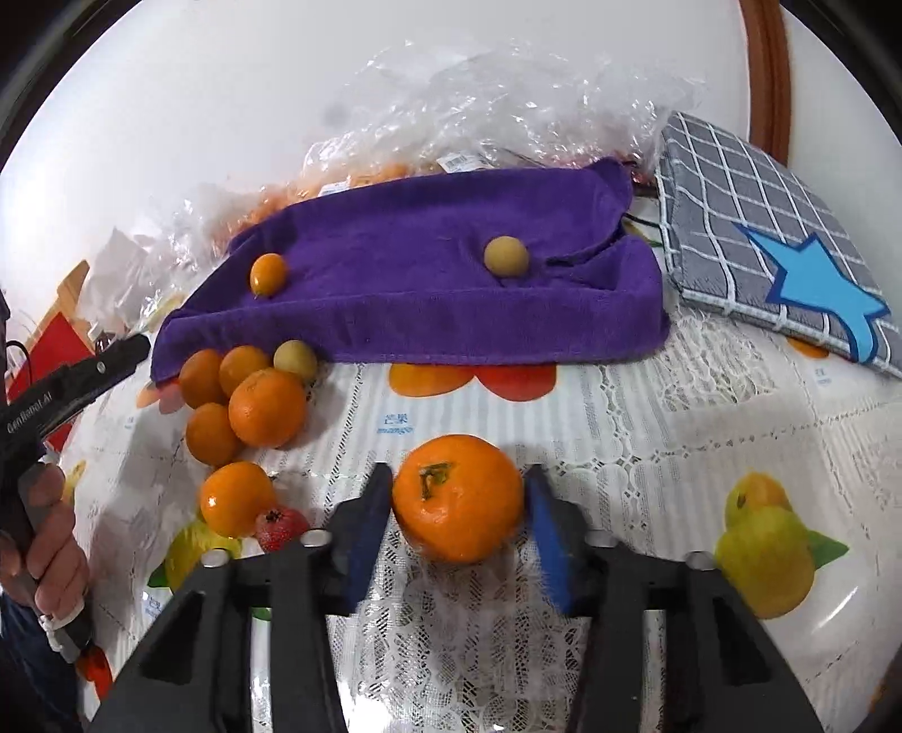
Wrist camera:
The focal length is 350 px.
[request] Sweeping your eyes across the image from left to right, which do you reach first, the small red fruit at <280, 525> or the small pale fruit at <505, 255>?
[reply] the small red fruit
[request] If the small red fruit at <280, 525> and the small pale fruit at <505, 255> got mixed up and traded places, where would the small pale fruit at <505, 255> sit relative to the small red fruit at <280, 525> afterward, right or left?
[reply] left
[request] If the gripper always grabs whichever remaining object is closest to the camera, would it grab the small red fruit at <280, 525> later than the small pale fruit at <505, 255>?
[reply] no
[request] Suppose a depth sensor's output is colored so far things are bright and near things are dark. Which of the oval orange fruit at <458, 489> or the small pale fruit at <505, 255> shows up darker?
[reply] the oval orange fruit
